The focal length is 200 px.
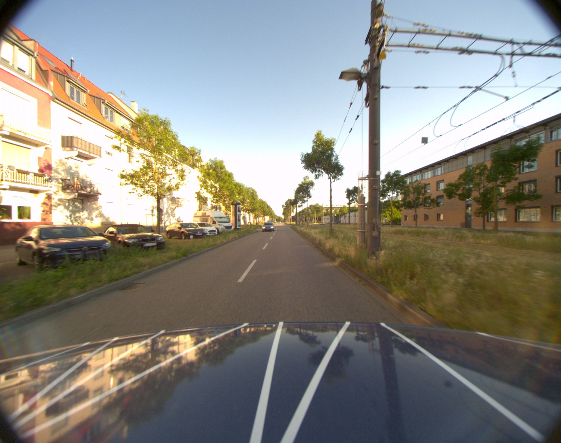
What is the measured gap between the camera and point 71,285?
472cm

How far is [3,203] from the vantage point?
1232cm

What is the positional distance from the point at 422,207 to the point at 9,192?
5160cm

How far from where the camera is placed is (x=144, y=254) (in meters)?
7.61

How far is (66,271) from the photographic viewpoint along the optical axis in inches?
216

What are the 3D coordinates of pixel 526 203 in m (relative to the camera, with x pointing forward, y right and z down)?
(26.45, 32.93, -2.66)

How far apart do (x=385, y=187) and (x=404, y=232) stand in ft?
32.3

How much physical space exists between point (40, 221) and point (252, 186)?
96.0 ft

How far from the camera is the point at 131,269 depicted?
6122 mm

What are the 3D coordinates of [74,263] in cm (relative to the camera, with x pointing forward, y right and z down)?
(585, -616, 118)

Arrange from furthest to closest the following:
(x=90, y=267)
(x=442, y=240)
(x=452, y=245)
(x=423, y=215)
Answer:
(x=423, y=215) → (x=442, y=240) → (x=452, y=245) → (x=90, y=267)

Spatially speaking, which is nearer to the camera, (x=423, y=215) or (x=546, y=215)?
(x=546, y=215)

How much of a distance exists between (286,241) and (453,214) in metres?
39.6

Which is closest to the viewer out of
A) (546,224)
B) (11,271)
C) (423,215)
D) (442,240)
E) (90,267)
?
(90,267)

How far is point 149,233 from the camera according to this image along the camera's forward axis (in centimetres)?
1010

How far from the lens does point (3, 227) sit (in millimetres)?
12113

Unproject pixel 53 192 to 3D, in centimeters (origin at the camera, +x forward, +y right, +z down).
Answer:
(1406, -1628, -225)

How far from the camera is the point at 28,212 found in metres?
13.6

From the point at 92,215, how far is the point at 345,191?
37.4 m

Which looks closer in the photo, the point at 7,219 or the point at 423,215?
the point at 7,219

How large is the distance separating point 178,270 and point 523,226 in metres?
41.7

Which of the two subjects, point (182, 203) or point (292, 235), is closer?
point (292, 235)

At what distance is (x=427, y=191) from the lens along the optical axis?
1493 inches
